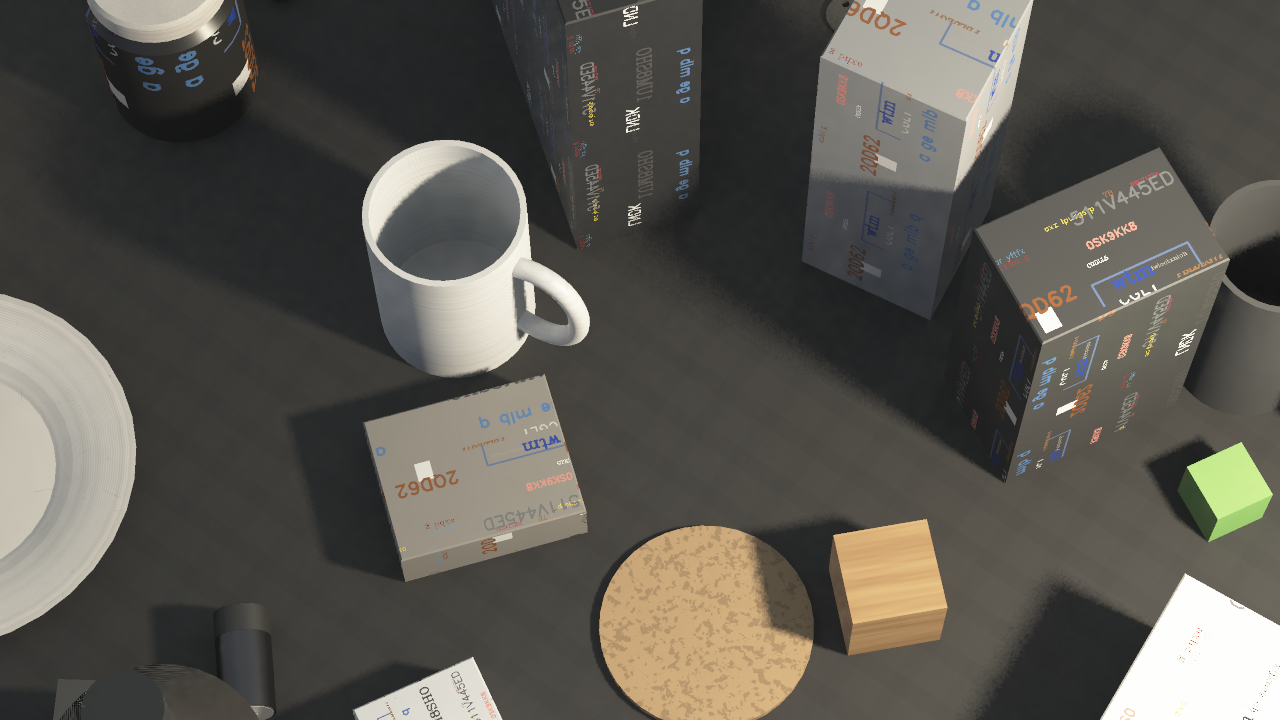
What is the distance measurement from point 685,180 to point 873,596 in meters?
0.23

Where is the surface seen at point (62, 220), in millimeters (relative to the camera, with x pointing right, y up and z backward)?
(-286, 69, -1534)

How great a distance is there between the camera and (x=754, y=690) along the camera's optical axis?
1.43 m

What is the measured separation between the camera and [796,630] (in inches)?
56.61

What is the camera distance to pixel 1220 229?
4.678 ft

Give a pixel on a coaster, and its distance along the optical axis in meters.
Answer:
(706, 626), 1.439 meters

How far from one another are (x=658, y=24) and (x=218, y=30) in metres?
0.24

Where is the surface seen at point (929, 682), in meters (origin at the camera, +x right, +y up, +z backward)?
(0.134, -0.149, -1.431)

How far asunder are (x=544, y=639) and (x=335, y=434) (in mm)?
146

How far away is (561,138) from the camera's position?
1.46m

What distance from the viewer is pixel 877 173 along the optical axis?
140.5cm

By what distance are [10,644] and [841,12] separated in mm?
520

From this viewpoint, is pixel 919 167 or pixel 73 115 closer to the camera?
pixel 919 167

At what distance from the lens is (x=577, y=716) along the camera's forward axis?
1.43m

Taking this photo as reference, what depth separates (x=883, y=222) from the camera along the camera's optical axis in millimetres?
1443

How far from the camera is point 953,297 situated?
1513mm

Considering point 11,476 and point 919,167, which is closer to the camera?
point 919,167
